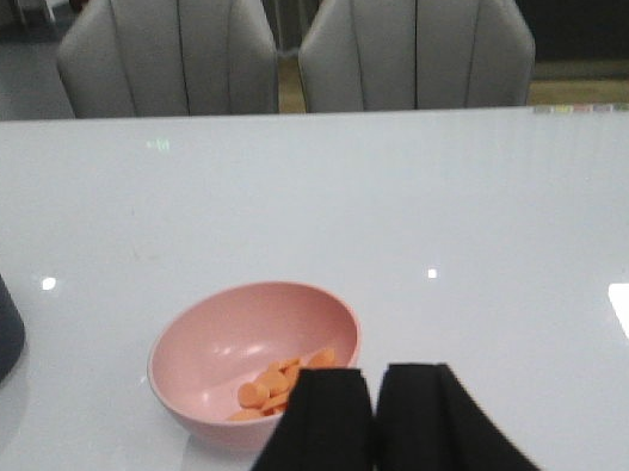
Operator: Is the bowl @ (214, 349) on the left or right of the gripper as seen in the photo?
A: right
B: left
Robot: B
Operator: How far in front of the tool tip does the bowl @ (214, 349) sit along the approach axis, ignoring sideways offset?
A: 258 millimetres
B: 446 millimetres
C: 1334 millimetres
D: 771 millimetres
Robot: A
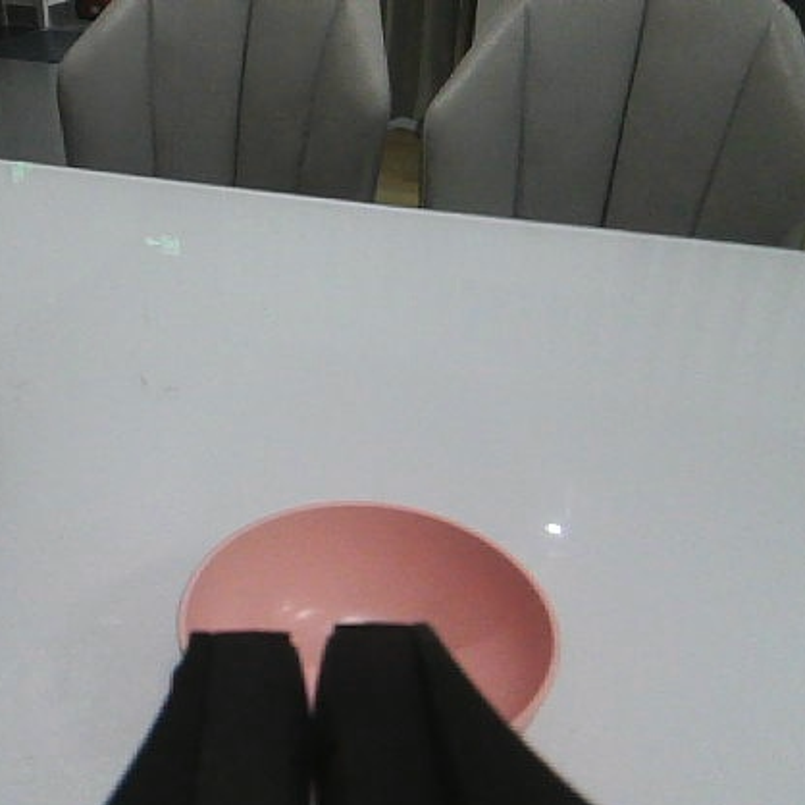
Operator: How far in front of the tool tip does the bowl @ (309, 569) sit along the approach axis, ignoring sideways offset?
A: 433 millimetres
B: 749 millimetres
C: 251 millimetres
D: 145 millimetres
Robot: C
